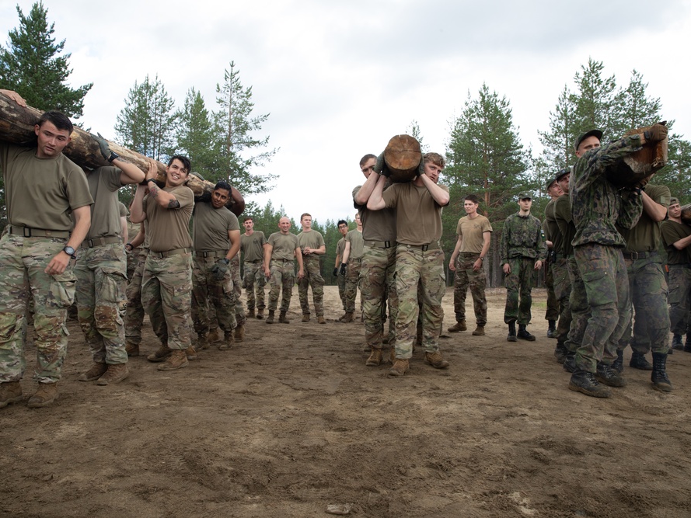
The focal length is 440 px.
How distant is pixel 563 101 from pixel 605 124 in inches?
140

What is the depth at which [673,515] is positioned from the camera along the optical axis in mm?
2146

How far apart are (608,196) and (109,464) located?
4768 millimetres

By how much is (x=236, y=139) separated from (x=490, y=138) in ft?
50.9

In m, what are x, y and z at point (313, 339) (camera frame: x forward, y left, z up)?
(7.54, 0.54, -1.38)

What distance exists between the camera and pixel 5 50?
2120 centimetres

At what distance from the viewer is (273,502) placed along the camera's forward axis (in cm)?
222

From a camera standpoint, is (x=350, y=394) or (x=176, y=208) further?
(x=176, y=208)

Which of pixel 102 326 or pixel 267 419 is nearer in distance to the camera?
pixel 267 419

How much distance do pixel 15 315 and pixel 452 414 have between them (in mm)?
3687

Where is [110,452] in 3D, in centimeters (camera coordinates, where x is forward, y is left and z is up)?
(276, 147, -121)

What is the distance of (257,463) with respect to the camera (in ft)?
8.69

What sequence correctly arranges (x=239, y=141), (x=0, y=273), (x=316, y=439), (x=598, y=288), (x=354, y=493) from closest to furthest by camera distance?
(x=354, y=493) → (x=316, y=439) → (x=0, y=273) → (x=598, y=288) → (x=239, y=141)

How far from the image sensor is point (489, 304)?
16.3 metres

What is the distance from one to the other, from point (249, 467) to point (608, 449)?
227 cm

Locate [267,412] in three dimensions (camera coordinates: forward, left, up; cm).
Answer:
(356, 63, -124)

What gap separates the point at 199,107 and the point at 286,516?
29487 millimetres

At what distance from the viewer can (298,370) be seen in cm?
515

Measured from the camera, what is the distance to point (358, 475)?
253 cm

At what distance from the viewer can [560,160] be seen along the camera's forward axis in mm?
26758

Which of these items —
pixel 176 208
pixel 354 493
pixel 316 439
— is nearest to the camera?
pixel 354 493

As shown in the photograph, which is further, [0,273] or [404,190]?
[404,190]

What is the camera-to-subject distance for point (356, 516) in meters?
2.13
